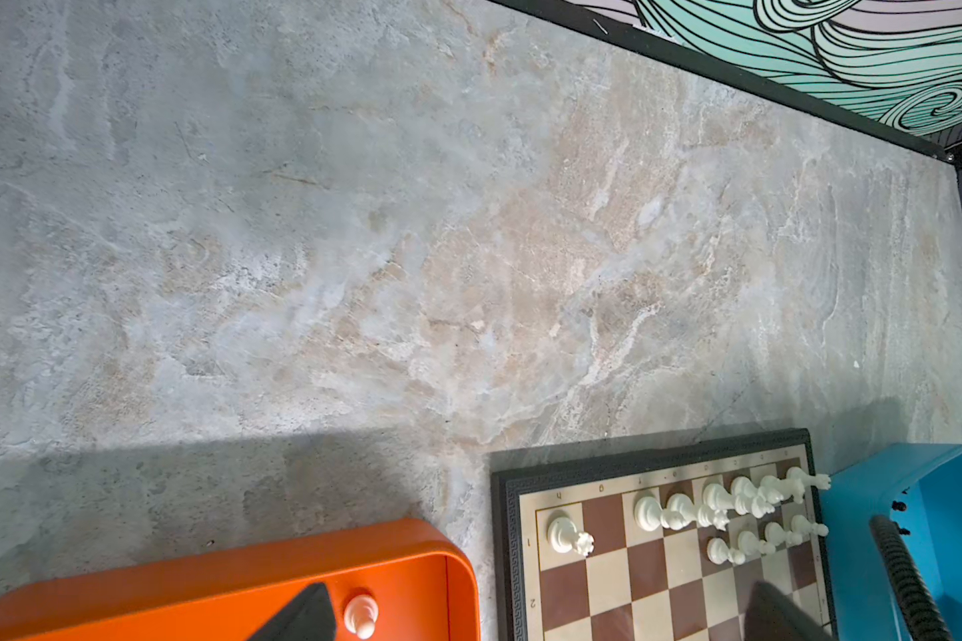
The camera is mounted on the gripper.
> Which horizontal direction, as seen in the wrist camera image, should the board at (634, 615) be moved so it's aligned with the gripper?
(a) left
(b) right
(a)
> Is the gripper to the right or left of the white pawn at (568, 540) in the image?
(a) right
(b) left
(b)
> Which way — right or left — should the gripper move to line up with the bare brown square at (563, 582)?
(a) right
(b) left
(a)
